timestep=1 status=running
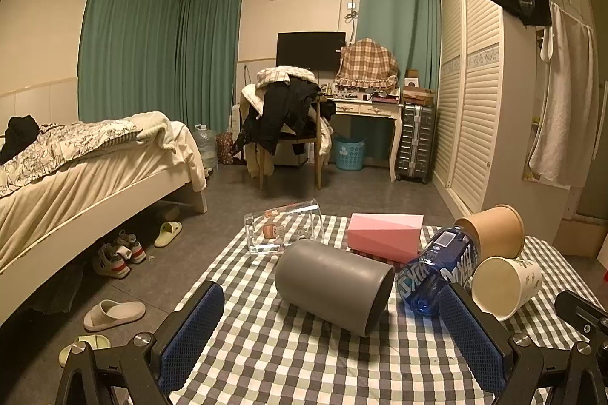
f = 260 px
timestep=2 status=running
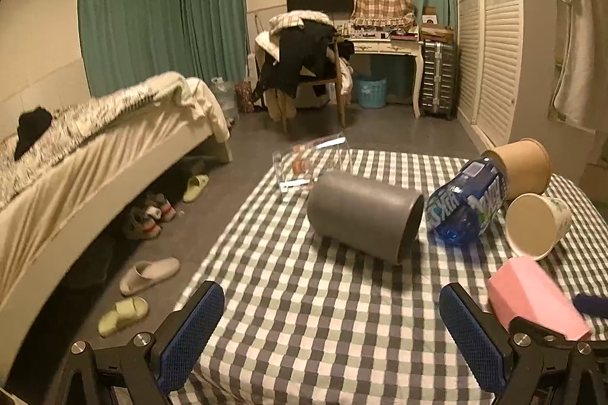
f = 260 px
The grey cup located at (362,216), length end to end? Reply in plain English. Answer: In the real world, the longest dimension of the grey cup located at (362,216) is about 117 millimeters.
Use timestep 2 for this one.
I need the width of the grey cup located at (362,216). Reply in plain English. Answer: Width-wise, the grey cup located at (362,216) comes in at 66 millimeters.
